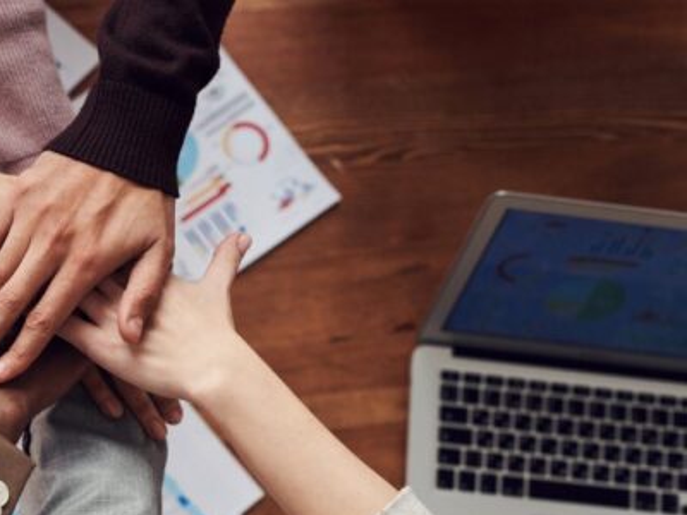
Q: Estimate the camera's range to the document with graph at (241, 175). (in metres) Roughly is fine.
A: 1.72
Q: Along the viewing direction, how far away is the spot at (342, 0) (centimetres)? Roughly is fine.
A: 175
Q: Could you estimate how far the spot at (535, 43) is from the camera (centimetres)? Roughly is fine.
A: 174
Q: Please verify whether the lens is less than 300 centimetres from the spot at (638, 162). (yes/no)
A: Yes
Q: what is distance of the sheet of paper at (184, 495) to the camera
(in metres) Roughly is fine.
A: 1.67
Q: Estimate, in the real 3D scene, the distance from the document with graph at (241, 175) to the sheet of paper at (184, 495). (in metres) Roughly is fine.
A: 0.29
